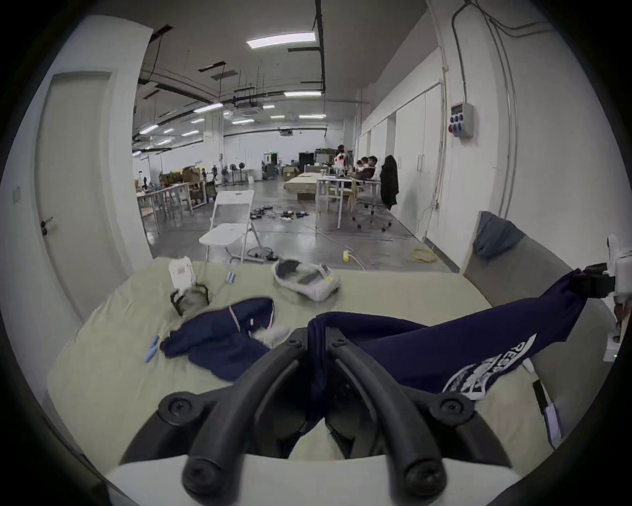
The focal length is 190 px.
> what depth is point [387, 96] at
334 centimetres
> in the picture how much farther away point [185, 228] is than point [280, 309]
231 centimetres
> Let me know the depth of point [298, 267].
76 centimetres
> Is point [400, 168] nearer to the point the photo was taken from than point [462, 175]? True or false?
false
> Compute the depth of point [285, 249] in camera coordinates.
219 centimetres
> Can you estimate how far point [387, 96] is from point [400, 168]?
220 centimetres
